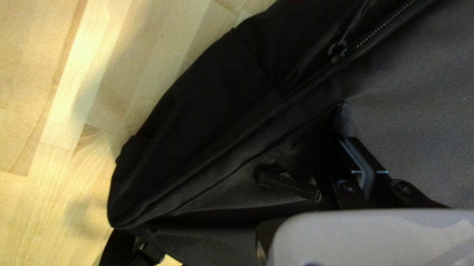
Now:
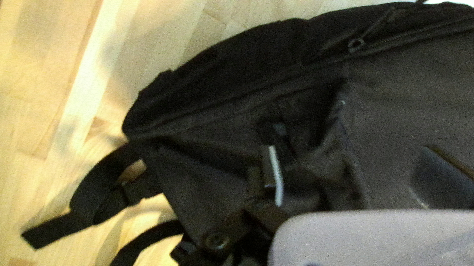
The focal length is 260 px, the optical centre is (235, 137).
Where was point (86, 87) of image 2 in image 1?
[74, 89]
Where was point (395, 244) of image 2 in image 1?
on the gripper
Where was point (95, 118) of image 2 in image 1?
[86, 126]
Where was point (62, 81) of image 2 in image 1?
[44, 82]
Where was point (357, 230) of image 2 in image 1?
on the gripper
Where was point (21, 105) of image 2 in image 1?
out of view
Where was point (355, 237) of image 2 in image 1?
on the gripper
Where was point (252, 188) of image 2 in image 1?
on the gripper
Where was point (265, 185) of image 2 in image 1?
on the gripper
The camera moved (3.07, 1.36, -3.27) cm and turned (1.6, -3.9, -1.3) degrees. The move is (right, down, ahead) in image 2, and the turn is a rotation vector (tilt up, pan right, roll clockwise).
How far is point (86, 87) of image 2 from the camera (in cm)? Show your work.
Match in image 1: (74, 89)
Lens distortion: small
Without the rotation = (74, 89) rotated by (-1.6, 3.9, 1.3) degrees = (99, 95)
Disparity in x = 99 − 86 = 13 px
Pixels from centre = 99 − 235 = -136 px
Depth = (focal length × move right − pixels from centre × move ahead) ÷ disparity = (260 × 3.07 − (-136) × (-3.27)) ÷ 13 = (798.2 − 444.72) ÷ 13 = 353.48 ÷ 13 = 27.2 cm
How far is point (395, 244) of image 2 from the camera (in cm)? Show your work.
Match in image 1: it moves with the camera, so can't triangulate
Estimated depth ≈ 7.0 cm
